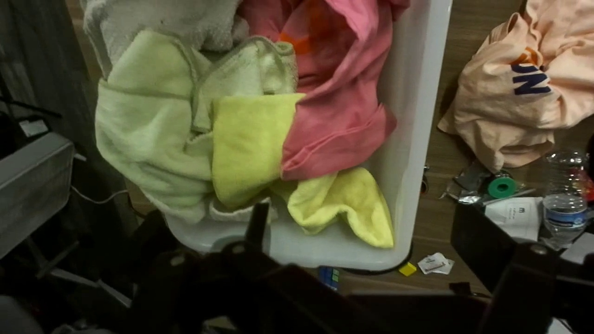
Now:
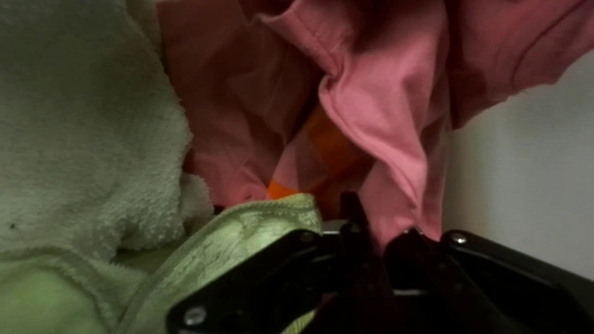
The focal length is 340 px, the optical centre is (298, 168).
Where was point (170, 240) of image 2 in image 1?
[225, 48]
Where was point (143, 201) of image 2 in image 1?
[215, 23]
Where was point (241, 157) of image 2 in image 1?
[268, 12]
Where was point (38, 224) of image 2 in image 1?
[171, 24]
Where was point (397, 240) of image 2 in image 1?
on the gripper
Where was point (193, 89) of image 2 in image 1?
out of view
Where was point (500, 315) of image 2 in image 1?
on the gripper
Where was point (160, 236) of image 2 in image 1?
[221, 44]
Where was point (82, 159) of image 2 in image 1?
out of view
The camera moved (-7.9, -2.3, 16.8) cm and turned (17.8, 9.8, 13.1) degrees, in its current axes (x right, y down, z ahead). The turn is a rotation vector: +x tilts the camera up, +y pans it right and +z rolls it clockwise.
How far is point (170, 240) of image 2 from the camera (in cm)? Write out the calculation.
Same point in image 1: (225, 48)
Lens distortion: small
Without the rotation = (225, 48) rotated by (-17.8, -9.8, -13.1) degrees = (153, 180)
Disparity in y = 180 - 240 = -60 px
Pixels from centre = 180 - 168 = 12 px
Depth = (focal length * move down - pixels from centre * move ahead) / disparity = (340 * (-2.3) - 12 * 16.8) / (-60) = (-782 - 201.6) / (-60) = -983.6 / (-60) = 16.4 cm
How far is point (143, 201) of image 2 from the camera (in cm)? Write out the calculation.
Same point in image 1: (215, 23)
Lens distortion: small
Without the rotation = (215, 23) rotated by (-17.8, -9.8, -13.1) degrees = (139, 159)
Disparity in y = 159 - 201 = -42 px
Pixels from centre = 159 - 168 = -9 px
Depth = (focal length * move down - pixels from centre * move ahead) / disparity = (340 * (-2.3) - (-9) * 16.8) / (-42) = (-782 - (-151.2)) / (-42) = -630.8 / (-42) = 15.0 cm
